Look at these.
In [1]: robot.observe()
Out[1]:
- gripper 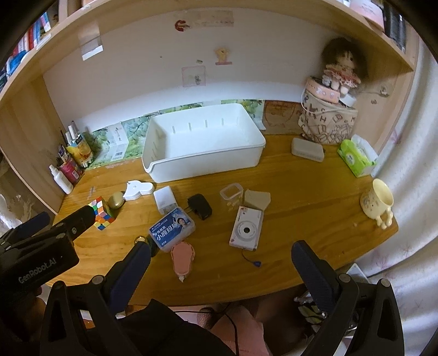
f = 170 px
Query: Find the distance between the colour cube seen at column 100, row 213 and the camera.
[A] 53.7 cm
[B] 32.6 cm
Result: [B] 32.6 cm
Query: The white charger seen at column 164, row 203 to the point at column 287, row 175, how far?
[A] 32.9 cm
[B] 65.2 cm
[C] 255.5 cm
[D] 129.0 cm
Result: [A] 32.9 cm
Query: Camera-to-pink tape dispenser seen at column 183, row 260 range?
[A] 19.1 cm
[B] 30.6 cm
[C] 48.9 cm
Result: [B] 30.6 cm
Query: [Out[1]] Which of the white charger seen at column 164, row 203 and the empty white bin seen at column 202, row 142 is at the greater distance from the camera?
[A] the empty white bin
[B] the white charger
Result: [A] the empty white bin
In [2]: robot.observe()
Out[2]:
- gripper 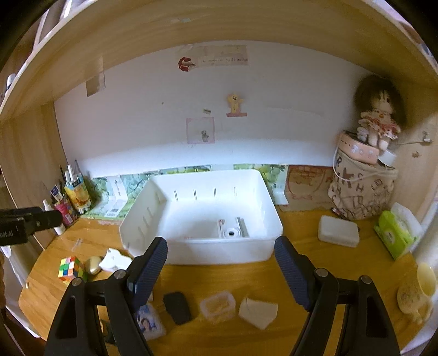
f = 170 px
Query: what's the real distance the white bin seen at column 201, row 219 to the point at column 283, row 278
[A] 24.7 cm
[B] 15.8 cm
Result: [A] 24.7 cm
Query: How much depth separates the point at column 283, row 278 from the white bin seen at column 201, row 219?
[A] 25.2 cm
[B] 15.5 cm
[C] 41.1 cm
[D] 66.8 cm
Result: [B] 15.5 cm
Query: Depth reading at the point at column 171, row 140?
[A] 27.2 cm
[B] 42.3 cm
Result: [B] 42.3 cm
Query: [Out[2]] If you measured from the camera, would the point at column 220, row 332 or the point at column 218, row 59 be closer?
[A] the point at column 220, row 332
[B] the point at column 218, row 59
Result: [A] the point at column 220, row 332
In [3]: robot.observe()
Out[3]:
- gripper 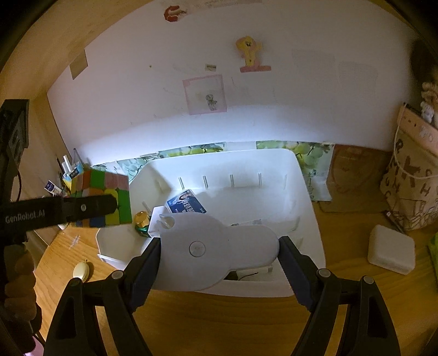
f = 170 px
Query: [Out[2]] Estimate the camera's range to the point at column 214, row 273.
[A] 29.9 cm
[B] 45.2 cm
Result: [A] 29.9 cm
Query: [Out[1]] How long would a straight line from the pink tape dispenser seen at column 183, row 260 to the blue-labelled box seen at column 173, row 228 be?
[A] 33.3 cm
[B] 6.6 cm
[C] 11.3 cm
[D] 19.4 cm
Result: [B] 6.6 cm
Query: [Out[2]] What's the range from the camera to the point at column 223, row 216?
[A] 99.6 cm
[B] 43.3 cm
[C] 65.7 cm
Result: [B] 43.3 cm
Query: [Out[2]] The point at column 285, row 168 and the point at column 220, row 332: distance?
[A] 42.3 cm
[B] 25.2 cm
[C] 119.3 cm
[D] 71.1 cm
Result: [A] 42.3 cm
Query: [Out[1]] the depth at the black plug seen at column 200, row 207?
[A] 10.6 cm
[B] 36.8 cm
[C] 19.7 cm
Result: [B] 36.8 cm
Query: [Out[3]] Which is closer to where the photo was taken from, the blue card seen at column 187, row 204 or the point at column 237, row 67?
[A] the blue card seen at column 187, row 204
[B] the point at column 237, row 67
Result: [B] the point at column 237, row 67
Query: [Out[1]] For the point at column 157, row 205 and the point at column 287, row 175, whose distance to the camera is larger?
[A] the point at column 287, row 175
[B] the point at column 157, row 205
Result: [A] the point at column 287, row 175
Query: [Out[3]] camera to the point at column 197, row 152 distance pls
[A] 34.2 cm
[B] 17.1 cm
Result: [A] 34.2 cm
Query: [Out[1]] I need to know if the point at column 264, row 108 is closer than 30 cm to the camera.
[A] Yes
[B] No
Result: [B] No
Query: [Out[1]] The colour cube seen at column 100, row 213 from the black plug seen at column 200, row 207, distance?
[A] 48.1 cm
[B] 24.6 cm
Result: [B] 24.6 cm
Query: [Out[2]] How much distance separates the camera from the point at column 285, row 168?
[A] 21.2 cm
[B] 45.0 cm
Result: [B] 45.0 cm
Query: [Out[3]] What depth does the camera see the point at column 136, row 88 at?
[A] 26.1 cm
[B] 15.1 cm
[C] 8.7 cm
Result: [A] 26.1 cm
